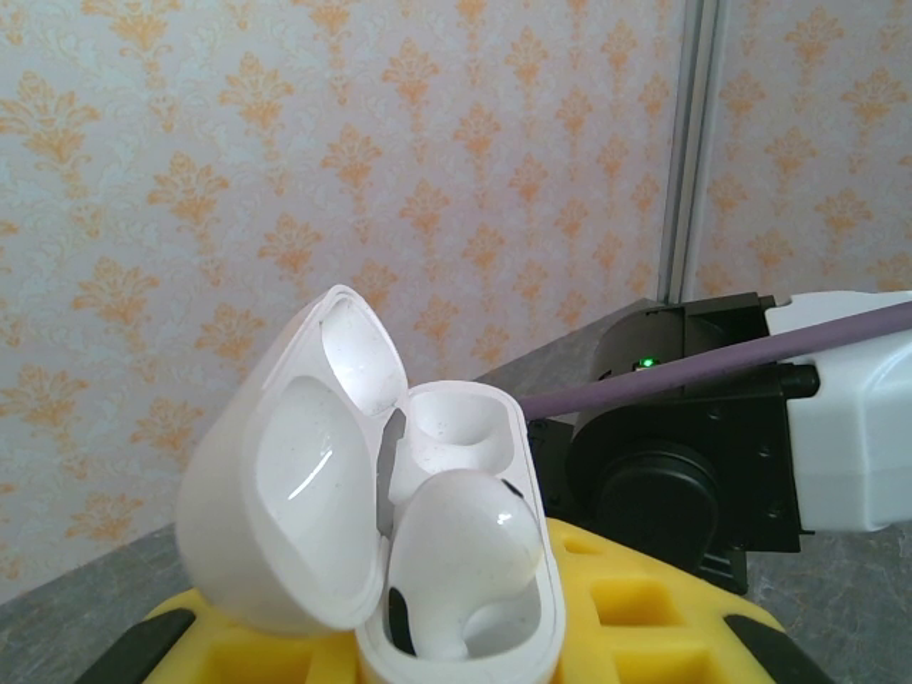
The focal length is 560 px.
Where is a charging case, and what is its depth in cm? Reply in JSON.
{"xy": [282, 547], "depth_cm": 5.3}
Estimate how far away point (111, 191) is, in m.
0.401
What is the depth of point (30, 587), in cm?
46.1
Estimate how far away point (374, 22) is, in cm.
46.9
